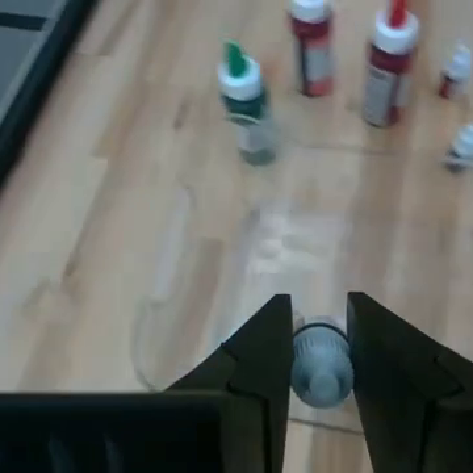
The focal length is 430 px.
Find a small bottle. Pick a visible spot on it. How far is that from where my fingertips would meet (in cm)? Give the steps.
Where the fingertips would meet: pixel (324, 315), depth ~ 11.0 cm
Small bottle: pixel (396, 24), depth ~ 28.8 cm
Ahead = object depth - fingertip depth = 28.8 - 11.0 = 17.8 cm
Right of the fingertips ~ 6.6 cm
Down from the fingertips ~ -16.6 cm
Distance = sqrt(ahead**2 + right**2 + down**2) = sqrt(17.8**2 + 6.6**2 + (-16.6)**2) = 25.2 cm
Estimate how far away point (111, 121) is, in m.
0.407
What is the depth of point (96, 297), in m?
0.345
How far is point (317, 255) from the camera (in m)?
0.339
